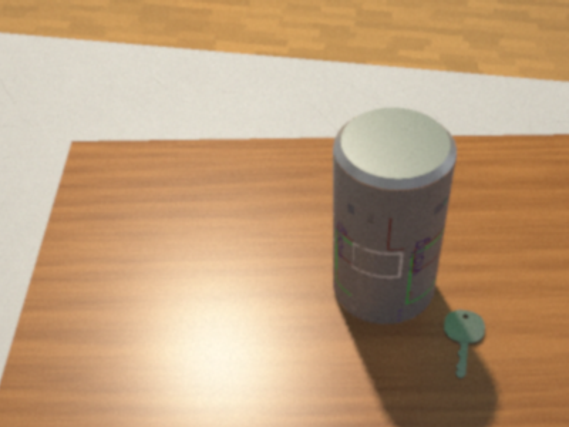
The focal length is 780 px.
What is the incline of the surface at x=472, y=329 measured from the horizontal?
approx. 0°
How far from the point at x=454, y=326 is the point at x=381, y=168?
approx. 13cm
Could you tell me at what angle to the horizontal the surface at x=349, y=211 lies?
approx. 90°
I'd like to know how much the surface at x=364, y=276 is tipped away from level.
approx. 90°
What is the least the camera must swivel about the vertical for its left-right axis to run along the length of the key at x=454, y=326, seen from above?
approx. 77°
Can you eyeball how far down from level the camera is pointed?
approx. 45°
